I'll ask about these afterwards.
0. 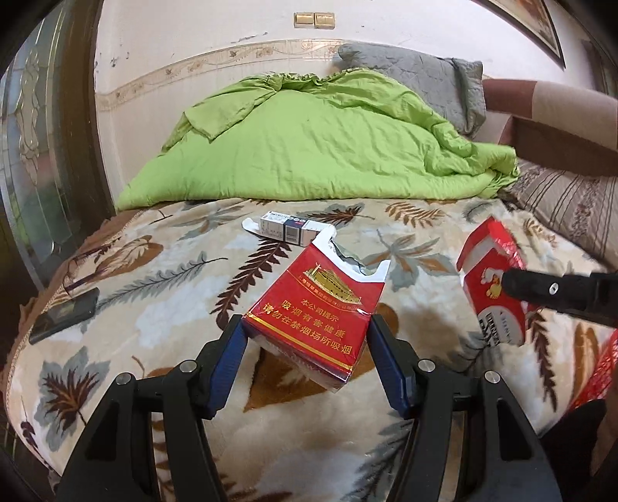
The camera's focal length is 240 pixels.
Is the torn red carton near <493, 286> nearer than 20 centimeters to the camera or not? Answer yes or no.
yes
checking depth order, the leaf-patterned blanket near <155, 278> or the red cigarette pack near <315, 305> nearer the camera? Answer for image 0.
red cigarette pack
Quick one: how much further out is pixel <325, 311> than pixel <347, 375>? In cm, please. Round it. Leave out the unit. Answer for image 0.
3
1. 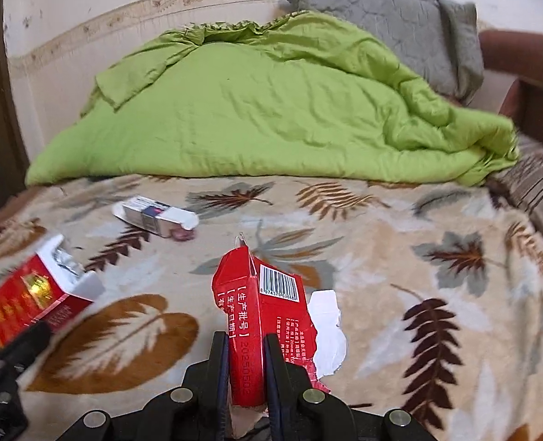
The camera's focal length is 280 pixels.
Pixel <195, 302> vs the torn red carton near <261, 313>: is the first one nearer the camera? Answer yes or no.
no
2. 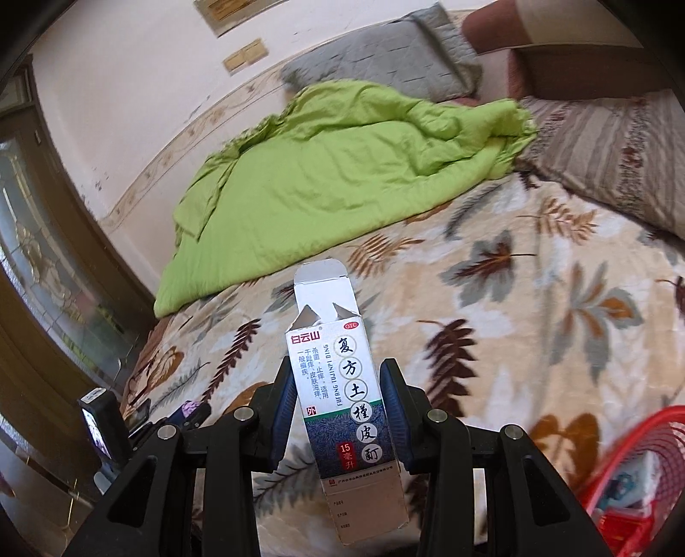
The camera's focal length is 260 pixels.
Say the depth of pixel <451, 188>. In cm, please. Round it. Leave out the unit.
51
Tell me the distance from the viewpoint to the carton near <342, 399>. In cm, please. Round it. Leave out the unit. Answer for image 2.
10
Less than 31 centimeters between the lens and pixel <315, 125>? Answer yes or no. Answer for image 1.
no
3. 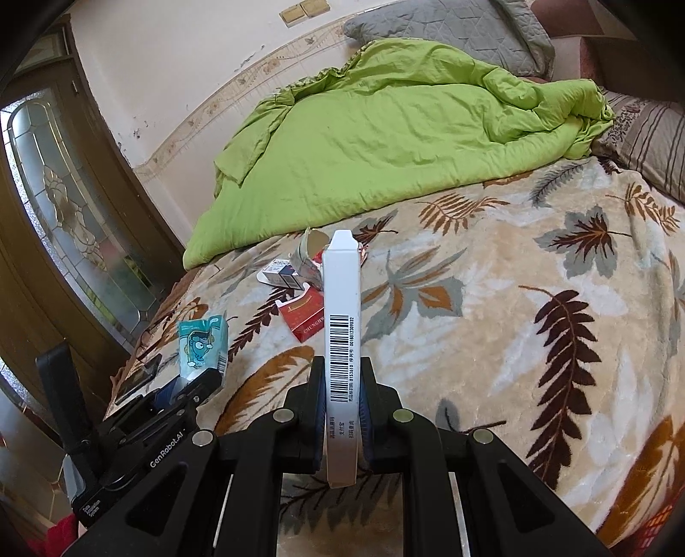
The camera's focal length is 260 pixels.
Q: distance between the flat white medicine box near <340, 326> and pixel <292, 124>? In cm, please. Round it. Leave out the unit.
71
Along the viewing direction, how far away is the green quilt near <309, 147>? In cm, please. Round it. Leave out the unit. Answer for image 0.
59
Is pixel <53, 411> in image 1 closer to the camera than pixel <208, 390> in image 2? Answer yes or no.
yes
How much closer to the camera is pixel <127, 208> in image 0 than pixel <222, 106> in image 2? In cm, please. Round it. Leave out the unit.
19
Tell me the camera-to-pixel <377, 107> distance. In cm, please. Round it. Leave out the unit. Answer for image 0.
67
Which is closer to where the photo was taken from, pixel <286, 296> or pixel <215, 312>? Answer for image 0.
pixel <286, 296>
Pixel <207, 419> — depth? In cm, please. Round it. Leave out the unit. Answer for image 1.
7
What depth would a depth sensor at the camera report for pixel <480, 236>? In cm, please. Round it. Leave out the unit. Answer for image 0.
13
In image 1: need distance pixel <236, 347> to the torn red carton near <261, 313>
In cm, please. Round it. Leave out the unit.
2
